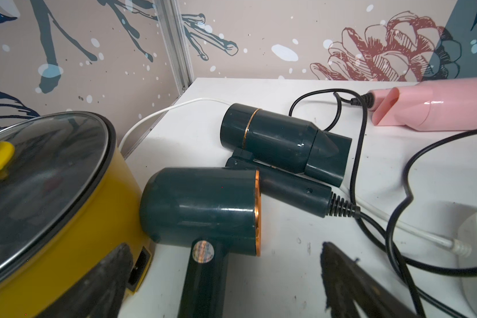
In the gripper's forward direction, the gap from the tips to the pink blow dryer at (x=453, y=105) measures 17.3 cm.
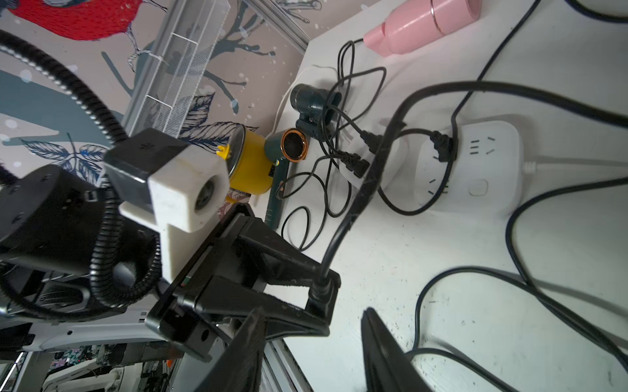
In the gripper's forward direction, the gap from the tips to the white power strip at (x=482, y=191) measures 13.7 cm.
